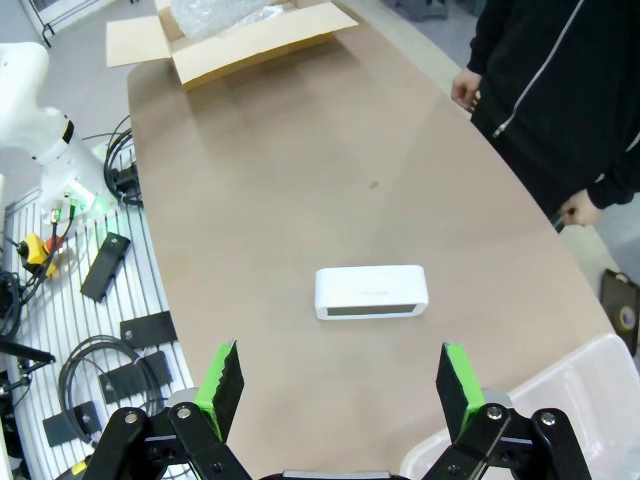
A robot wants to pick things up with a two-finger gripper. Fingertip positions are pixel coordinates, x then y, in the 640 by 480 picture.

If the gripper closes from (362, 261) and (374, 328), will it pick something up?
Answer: Yes

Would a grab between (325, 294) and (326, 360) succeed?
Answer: No

